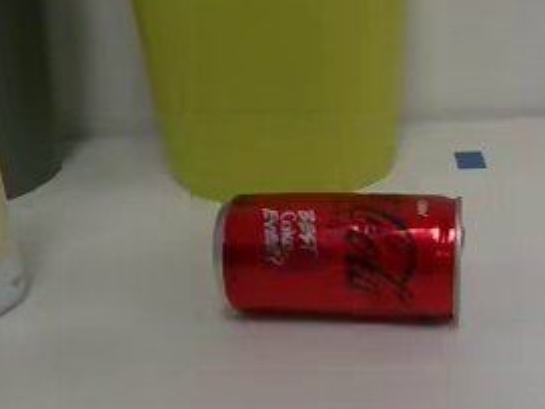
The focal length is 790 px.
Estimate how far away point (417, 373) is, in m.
0.310
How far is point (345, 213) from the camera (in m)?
0.333
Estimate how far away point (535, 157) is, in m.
0.542
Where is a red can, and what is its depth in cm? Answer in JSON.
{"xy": [285, 251], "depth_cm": 33.4}
